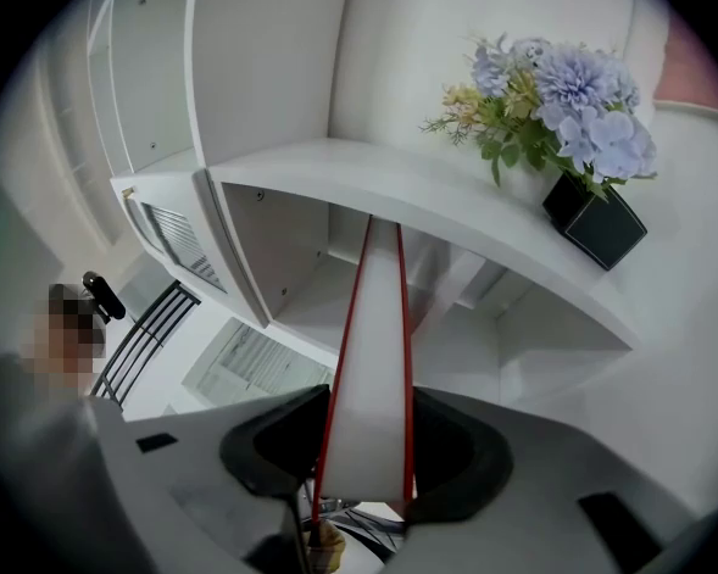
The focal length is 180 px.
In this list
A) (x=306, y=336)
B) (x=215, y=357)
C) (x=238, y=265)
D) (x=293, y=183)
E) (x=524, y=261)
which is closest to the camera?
(x=524, y=261)

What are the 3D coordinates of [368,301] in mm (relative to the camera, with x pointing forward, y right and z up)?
(109, 6, -9)

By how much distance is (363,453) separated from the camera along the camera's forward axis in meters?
0.06

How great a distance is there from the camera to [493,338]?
14.09 inches

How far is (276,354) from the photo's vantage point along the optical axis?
2.51 m

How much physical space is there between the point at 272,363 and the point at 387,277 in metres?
2.91

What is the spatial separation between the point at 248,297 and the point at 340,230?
0.26 meters

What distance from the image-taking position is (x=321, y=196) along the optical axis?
122 millimetres

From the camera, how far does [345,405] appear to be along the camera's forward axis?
3.08 inches

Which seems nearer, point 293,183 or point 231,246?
point 293,183

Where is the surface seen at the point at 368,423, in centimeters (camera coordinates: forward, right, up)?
(7.2, 0.4, -6.2)

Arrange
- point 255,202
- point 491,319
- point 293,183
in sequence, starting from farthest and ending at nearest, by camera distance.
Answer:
point 491,319 > point 255,202 > point 293,183

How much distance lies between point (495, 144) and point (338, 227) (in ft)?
1.12

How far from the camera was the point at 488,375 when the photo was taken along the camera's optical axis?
11.80 inches

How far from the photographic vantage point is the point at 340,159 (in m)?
0.16

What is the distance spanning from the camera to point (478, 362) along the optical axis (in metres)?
0.32

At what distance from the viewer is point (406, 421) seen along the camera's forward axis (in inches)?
2.88

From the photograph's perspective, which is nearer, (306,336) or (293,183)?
(293,183)

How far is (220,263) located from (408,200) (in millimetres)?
245

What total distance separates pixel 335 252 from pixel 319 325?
0.702 feet

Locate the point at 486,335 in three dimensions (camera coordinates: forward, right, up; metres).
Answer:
(0.360, 0.293, -0.111)

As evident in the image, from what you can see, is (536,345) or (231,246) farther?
(536,345)
